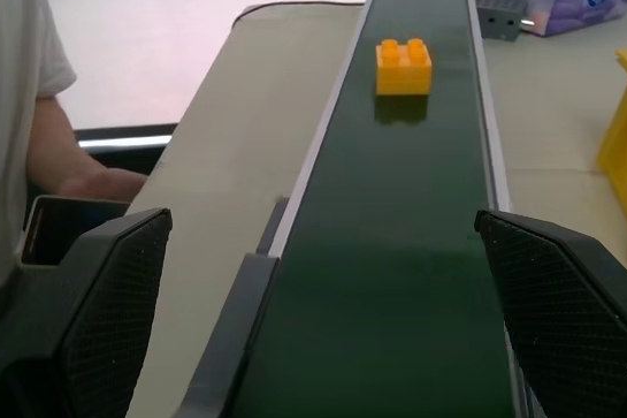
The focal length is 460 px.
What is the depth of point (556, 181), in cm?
30.3
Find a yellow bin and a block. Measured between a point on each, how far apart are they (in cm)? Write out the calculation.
Yellow bin: at (624, 158), depth ~ 28.3 cm
Block: at (404, 63), depth ~ 26.3 cm
Difference in the image plane ~ 15.4 cm
Depth difference = 28.3 - 26.3 = 2.0 cm
Distance = sqrt(difference in the image plane**2 + depth difference**2) = sqrt(15.4**2 + 2.0**2) = 15.5 cm
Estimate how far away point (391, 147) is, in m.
0.224
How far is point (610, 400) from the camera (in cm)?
6.2
